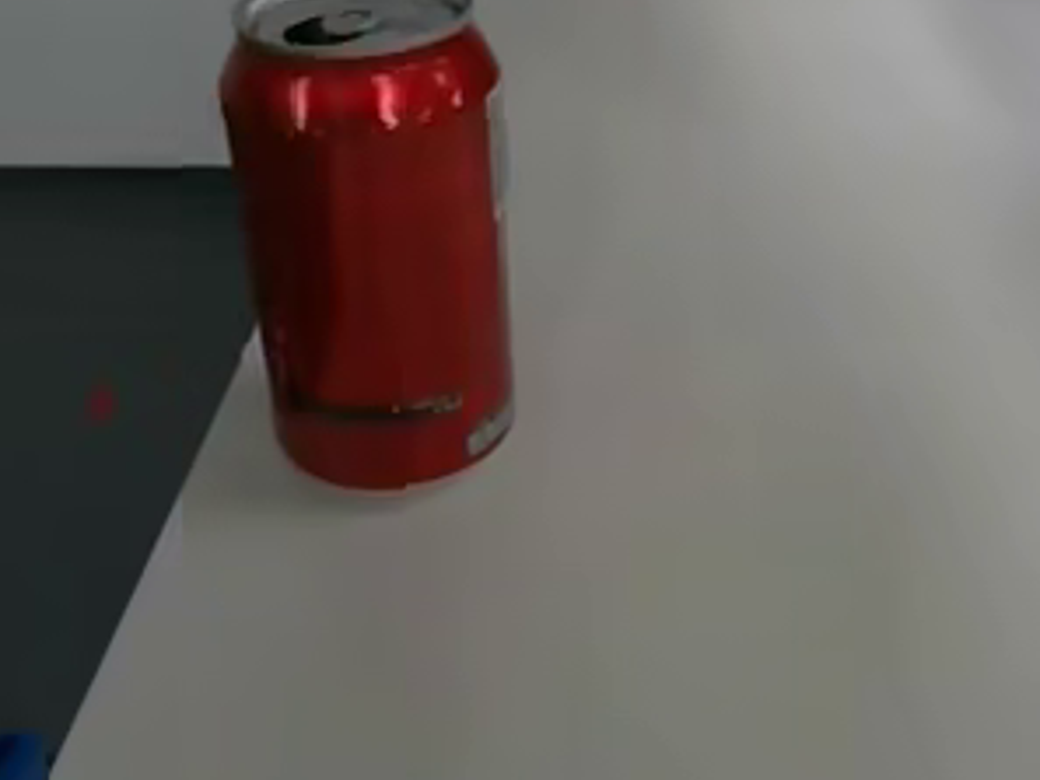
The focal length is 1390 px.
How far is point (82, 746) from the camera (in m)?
0.30
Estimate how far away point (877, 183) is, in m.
0.51
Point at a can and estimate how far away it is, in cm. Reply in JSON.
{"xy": [365, 152], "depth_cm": 30.2}
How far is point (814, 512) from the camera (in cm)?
35.9
